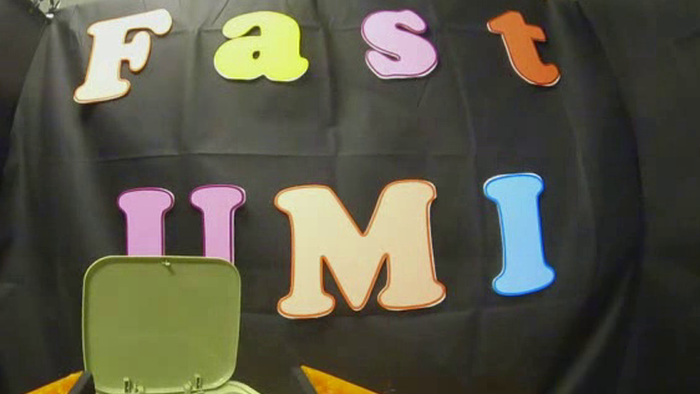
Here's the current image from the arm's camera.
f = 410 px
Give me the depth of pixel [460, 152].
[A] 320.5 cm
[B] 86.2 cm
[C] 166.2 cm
B
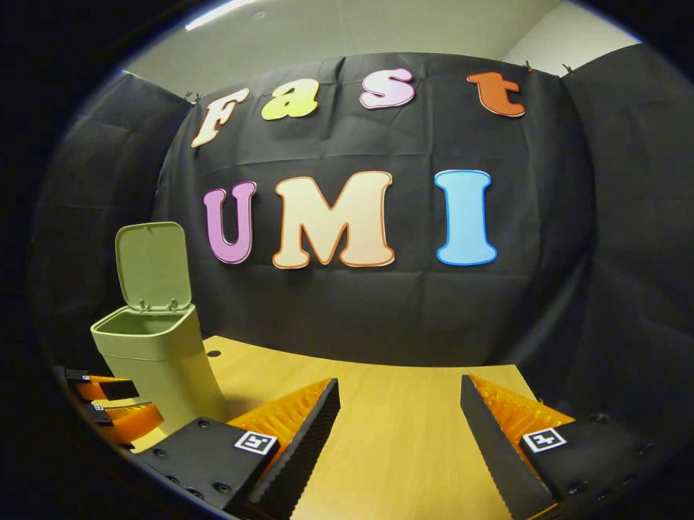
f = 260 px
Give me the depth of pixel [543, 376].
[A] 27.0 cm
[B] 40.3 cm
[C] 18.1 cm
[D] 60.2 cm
D
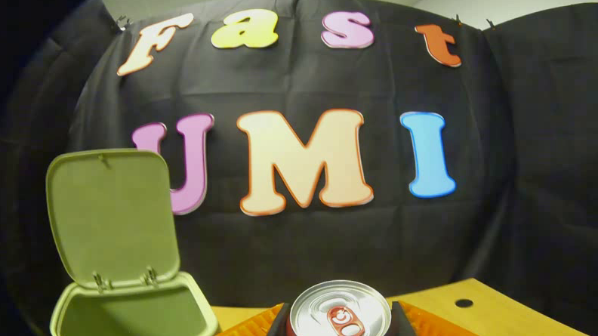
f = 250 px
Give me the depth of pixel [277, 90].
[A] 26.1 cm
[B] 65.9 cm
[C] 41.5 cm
B
